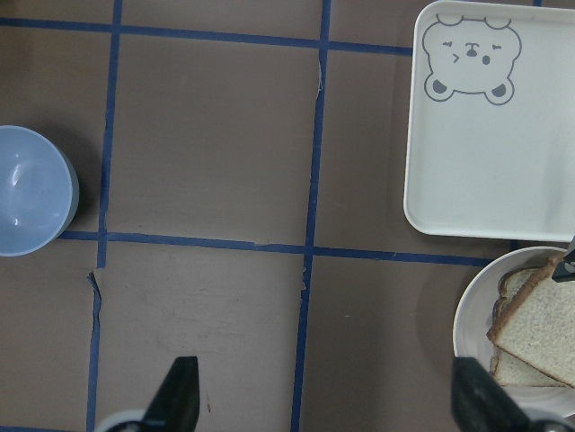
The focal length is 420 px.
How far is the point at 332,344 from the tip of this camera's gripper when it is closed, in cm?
33.9

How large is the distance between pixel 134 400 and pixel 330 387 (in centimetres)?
22.8

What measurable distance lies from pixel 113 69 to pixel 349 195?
307mm

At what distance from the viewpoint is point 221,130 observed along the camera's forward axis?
479mm

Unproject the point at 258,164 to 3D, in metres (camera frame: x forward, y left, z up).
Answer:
(0.480, 0.038, 0.059)

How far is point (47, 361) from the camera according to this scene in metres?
0.48

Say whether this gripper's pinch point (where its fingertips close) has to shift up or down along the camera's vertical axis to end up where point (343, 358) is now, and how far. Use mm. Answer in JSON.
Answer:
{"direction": "down", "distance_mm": 109}

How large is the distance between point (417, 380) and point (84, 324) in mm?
393

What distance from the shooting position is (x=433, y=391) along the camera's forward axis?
48.9cm

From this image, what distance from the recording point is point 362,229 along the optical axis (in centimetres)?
48.3

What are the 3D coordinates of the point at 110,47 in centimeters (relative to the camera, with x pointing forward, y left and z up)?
(47.5, 20.7, 19.2)

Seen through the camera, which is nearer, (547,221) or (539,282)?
(539,282)

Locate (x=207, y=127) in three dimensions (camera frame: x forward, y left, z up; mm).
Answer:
(478, 97, 101)

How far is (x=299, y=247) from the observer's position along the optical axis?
0.48m

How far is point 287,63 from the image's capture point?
47.8 cm

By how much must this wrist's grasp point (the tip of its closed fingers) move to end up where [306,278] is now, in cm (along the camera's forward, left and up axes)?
(32.3, -0.6, -1.5)

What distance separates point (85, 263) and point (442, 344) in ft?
1.40

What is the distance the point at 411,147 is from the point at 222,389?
357mm

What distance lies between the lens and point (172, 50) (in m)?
0.48

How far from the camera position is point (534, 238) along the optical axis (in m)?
0.48

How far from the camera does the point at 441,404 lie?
0.49 meters

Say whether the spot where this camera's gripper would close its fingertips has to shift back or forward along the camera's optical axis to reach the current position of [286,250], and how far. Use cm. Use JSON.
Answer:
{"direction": "forward", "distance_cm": 32.2}

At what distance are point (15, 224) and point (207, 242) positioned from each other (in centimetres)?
21.4

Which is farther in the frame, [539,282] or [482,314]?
[482,314]
